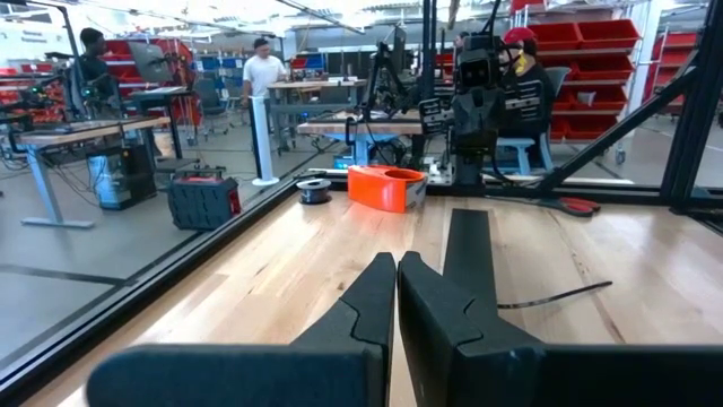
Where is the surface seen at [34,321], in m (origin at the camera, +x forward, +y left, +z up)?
(1.978, 1.800, -0.627)

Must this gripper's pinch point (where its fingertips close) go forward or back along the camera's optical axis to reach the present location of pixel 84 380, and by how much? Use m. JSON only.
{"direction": "forward", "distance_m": 0.207}

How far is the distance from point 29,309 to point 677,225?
9.578ft

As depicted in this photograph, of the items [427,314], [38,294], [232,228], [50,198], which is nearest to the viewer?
[427,314]

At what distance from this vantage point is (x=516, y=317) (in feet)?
1.23

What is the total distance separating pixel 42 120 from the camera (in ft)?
11.39

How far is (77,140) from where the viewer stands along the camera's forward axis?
3005 millimetres

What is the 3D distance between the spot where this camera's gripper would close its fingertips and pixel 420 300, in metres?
0.03

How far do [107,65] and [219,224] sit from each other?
8.824 feet

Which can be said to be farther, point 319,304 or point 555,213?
point 555,213

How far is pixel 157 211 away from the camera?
3.57 metres

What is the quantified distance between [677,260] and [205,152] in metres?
5.04

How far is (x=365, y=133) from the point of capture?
2176 mm

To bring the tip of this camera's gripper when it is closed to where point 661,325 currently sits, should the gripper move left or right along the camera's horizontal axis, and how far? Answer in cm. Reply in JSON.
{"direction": "right", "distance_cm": 28.1}

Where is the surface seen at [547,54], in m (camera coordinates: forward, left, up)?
(3.092, -1.560, 1.293)

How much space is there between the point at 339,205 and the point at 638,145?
3945mm

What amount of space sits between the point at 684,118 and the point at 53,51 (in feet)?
18.03

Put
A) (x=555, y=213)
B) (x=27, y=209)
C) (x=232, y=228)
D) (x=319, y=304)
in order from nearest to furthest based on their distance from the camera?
(x=319, y=304), (x=232, y=228), (x=555, y=213), (x=27, y=209)

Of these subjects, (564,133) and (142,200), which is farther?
(142,200)

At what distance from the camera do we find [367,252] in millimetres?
526

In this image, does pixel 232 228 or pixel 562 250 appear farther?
pixel 232 228

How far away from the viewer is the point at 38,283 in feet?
7.76

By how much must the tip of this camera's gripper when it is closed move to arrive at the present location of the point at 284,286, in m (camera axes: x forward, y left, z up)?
(0.339, 0.108, -0.079)

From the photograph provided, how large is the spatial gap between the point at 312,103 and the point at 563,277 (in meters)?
3.96

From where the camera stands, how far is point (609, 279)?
432 mm

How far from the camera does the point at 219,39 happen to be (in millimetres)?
4825

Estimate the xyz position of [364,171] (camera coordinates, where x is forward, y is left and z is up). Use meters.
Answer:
(0.716, 0.000, 0.069)
